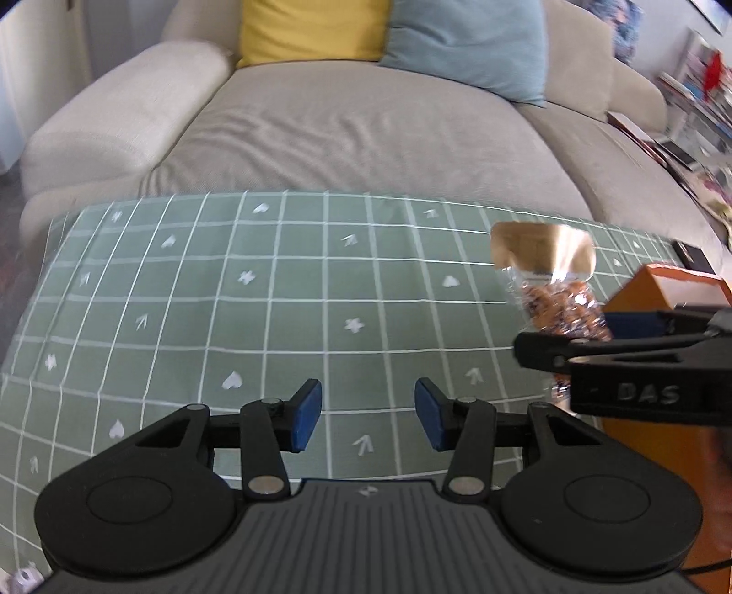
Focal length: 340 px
How far from the green checked cloth at (228, 319) is the spot at pixel (417, 139)? Reply in plain English.
Going straight from the spot at pixel (417, 139) to the green checked cloth at (228, 319) covers 15.4 inches.

how far away is the spot at pixel (188, 56) from the spot at pixel (292, 131)
Reply in plain English.
A string stretched from the spot at pixel (292, 131) to the spot at pixel (188, 56) would measure 19.0 inches.

How far away from the viewer does the green checked cloth at (228, 319) sit? Reply in plain English.
From where the picture was taken, the green checked cloth at (228, 319) is about 10.5 inches away.

Estimate the real-world distance between the spot at pixel (306, 253) and the spot at pixel (372, 368). Reply in plain English.
The spot at pixel (372, 368) lies at a distance from the spot at pixel (306, 253) of about 5.1 inches.

Given the spot at pixel (188, 56) and the spot at pixel (306, 253), return the one closer to the camera. Reply in plain English.
Comparing the spot at pixel (188, 56) and the spot at pixel (306, 253), the smaller distance from the camera belongs to the spot at pixel (306, 253).

